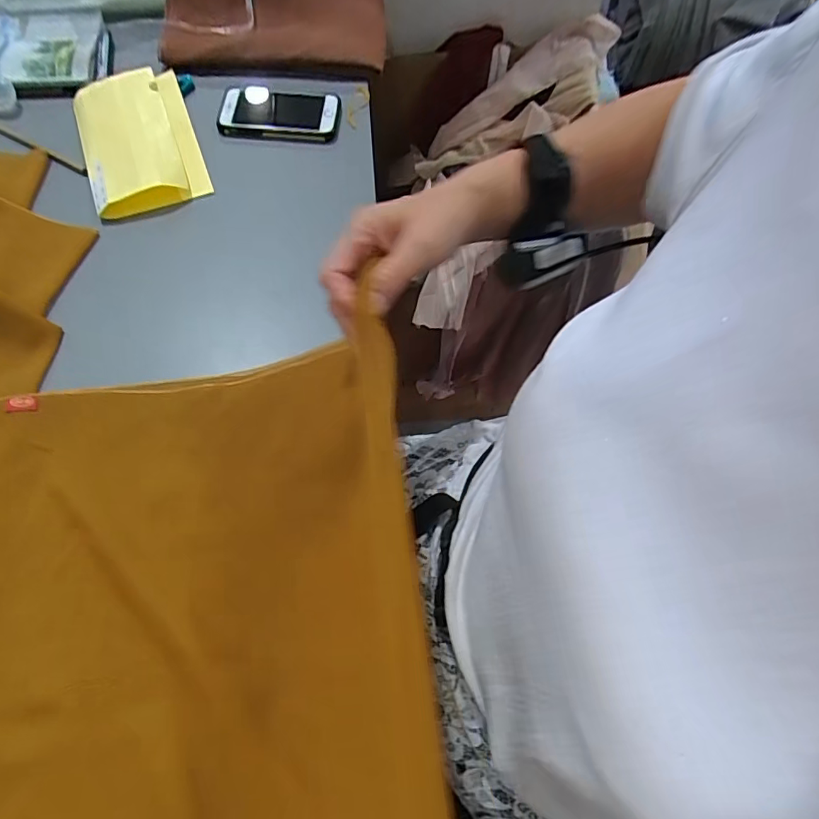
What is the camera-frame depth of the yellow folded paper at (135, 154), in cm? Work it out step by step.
Opposite edges: (116, 74), (162, 211)
Physical size across the view ≈ 16.2 cm
Size in the image = √((162 - 116)² + (211 - 74)²) = 145 px
Focal length ≈ 490 px
Depth = focal length × physical size / size in the image = 490 × 16.2 / 145 = 54.7 cm
